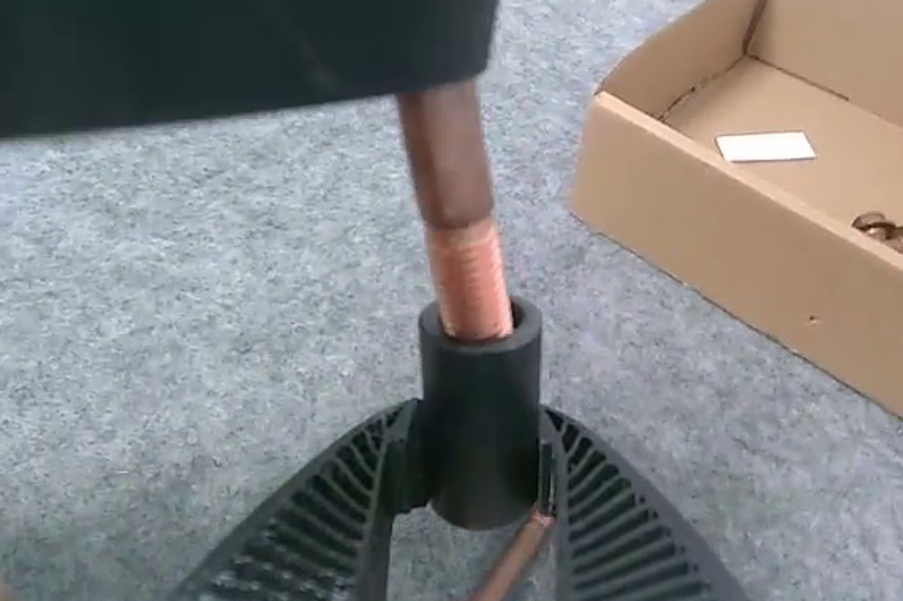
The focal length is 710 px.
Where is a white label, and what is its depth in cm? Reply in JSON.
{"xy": [761, 146], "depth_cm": 37.5}
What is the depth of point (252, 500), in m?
0.24
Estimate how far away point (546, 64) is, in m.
0.40
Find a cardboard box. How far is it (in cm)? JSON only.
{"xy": [894, 83], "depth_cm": 38.9}
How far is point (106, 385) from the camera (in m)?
0.26
